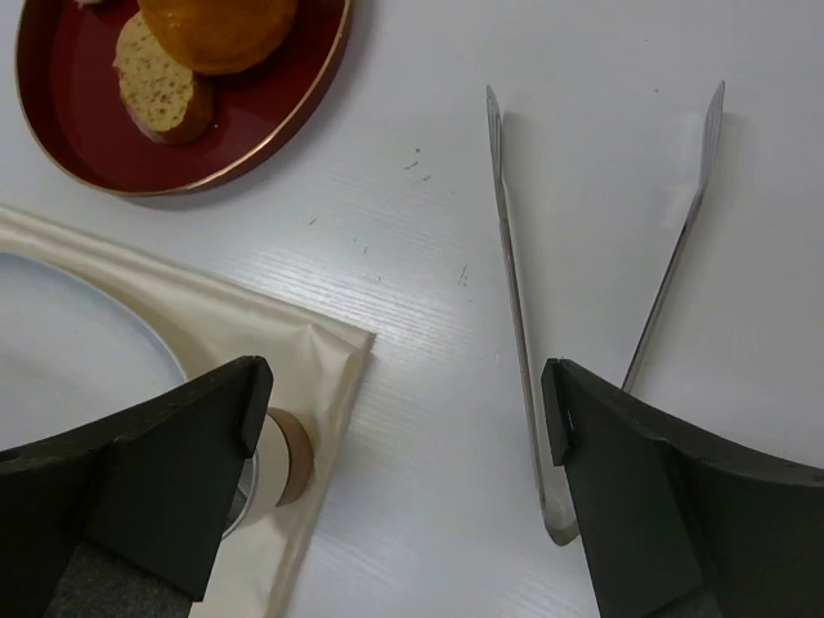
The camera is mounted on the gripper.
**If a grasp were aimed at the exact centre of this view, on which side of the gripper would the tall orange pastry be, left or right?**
left

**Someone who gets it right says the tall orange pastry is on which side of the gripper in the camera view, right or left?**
left

